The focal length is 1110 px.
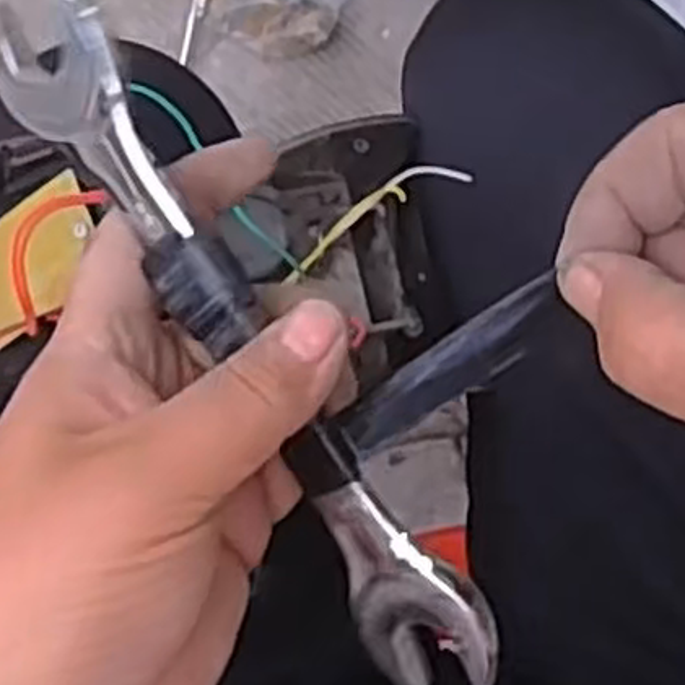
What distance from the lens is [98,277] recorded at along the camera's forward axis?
0.279m

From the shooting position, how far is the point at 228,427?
248 mm

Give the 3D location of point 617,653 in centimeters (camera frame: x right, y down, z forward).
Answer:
(10.1, 11.1, 42.1)

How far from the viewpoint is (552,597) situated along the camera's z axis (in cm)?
43.3

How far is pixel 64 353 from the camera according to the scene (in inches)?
10.59

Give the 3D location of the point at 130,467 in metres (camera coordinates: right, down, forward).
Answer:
(-0.043, 0.024, 0.244)

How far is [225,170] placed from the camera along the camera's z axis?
0.970 feet

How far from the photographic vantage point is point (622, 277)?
0.231 metres

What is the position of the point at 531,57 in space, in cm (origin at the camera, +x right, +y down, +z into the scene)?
(7.5, -11.3, 42.4)

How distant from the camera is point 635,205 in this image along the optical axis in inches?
9.45

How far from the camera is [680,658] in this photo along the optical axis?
1.365ft

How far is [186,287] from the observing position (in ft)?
0.918
